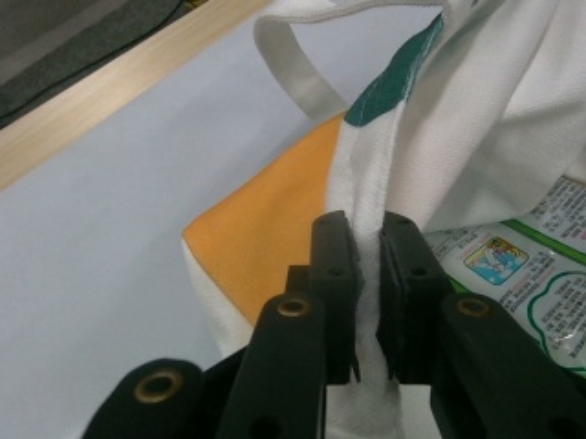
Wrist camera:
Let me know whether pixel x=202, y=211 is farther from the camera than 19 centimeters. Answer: Yes
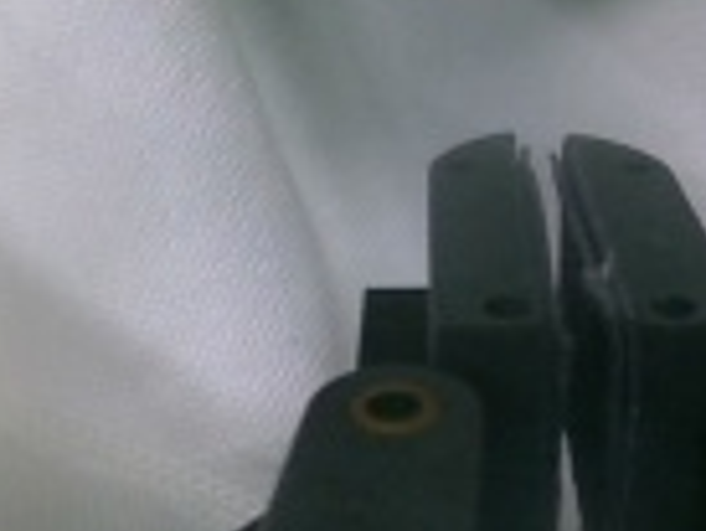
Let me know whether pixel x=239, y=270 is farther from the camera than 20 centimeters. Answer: No
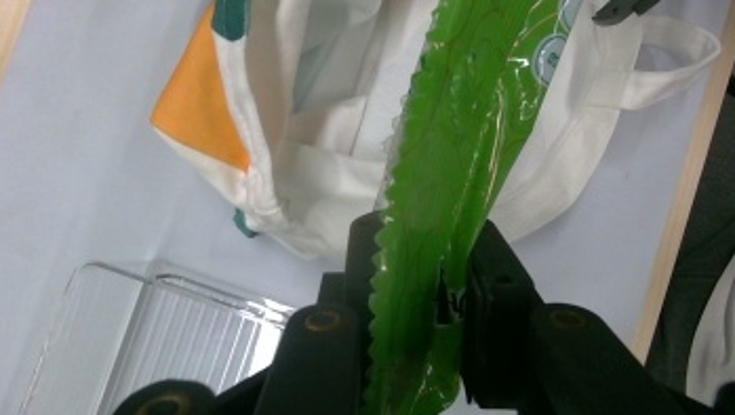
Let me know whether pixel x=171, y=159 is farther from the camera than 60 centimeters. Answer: No
